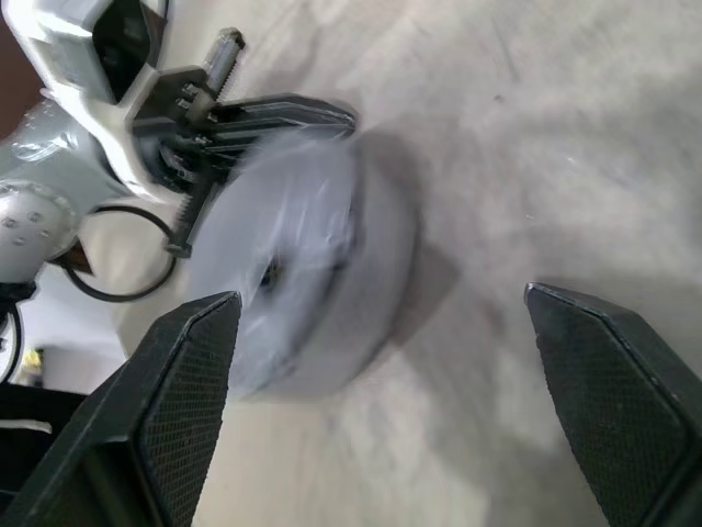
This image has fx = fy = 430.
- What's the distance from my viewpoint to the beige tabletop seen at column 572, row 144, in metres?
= 0.107
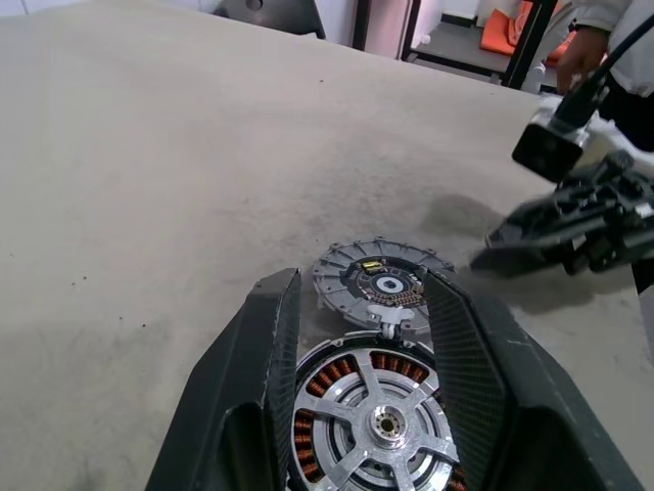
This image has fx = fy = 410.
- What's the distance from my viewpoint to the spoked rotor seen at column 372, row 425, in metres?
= 0.169
